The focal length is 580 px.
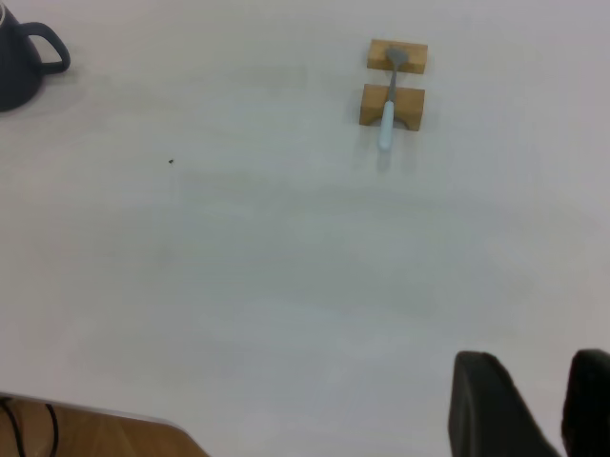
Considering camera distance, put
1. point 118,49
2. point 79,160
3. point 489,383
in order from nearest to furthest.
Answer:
1. point 489,383
2. point 79,160
3. point 118,49

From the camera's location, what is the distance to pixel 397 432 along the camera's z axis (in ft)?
1.492

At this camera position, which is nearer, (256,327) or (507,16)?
(256,327)

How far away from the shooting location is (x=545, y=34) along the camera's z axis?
66.3 centimetres

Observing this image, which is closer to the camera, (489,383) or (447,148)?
(489,383)

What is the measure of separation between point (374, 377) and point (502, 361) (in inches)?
4.23

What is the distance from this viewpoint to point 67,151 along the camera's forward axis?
0.591 meters

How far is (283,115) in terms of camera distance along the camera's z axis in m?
0.611

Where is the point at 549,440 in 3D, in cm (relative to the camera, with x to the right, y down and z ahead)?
(19.2, 16.0, 45.1)

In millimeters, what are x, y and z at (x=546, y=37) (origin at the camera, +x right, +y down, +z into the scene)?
(278, -222, 661)

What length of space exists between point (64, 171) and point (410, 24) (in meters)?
0.414

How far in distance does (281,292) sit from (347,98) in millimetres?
235

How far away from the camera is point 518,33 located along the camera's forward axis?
0.664m

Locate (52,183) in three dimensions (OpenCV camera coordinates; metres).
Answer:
(-0.242, -0.049, 0.572)

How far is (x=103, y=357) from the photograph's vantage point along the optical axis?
487 mm

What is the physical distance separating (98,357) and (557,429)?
0.373 metres

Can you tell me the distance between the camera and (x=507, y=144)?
0.589 m

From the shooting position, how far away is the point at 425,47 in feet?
2.077

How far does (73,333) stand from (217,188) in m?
0.184

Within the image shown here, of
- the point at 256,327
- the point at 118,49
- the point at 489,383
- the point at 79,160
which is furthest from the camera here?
the point at 118,49

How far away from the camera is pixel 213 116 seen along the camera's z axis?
2.002 feet

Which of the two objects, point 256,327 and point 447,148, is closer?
point 256,327

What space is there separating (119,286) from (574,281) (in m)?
0.402
